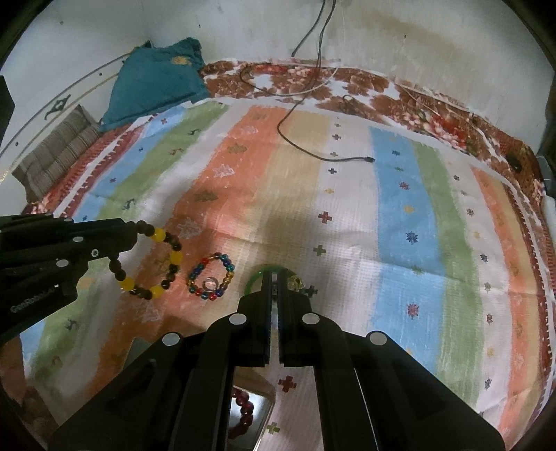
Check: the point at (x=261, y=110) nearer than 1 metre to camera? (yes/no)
Yes.
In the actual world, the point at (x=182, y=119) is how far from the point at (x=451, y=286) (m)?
0.70 metres.
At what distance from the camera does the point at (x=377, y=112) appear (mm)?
520 millimetres.
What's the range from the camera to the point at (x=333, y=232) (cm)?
29 centimetres.
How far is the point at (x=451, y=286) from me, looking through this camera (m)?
0.23 metres.
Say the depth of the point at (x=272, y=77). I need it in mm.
620 millimetres.
